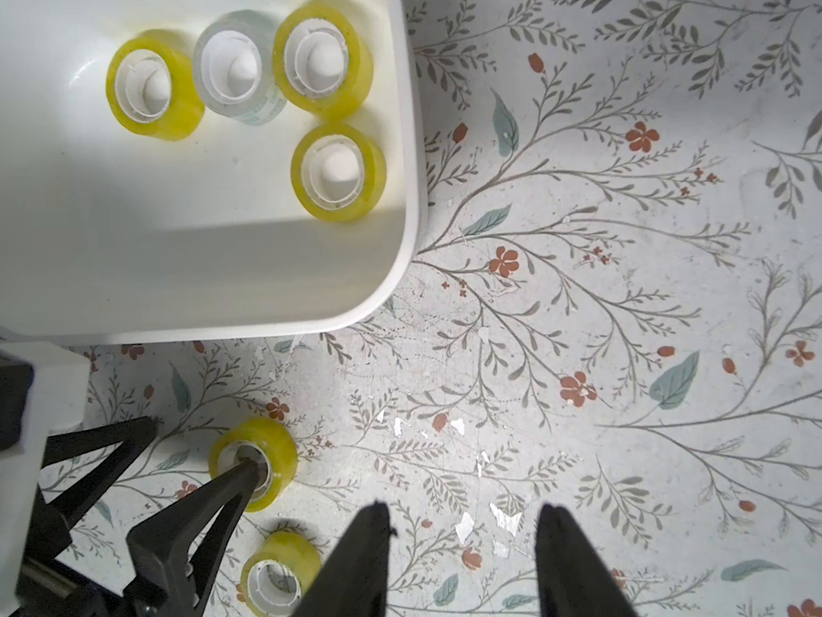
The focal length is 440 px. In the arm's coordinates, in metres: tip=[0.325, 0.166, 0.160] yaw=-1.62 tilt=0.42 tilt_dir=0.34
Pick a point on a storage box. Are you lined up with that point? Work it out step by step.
Storage box: at (61, 200)
Spot straight below the gripper: (518, 353)
Gap right in the image ≈ -0.274 m
Gap up in the image ≈ 0.081 m
Image right, in the arm's axes = (cos(yaw), sin(yaw)) = (cos(-1.62), sin(-1.62)) = (-0.049, -0.999)
Image up, in the arm's axes = (-sin(yaw), cos(yaw)) = (0.999, -0.049)
Move = gap right * image right + gap up * image up = -0.274 * (-0.049, -0.999) + 0.081 * (0.999, -0.049) = (0.094, 0.270) m
Goal = tip + move = (0.325, 0.166) + (0.094, 0.270) = (0.419, 0.436) m
Distance to move = sqrt(0.094^2 + 0.270^2) = 0.286 m
Lined up (within 0.02 m)? 0.286 >= 0.02, so no
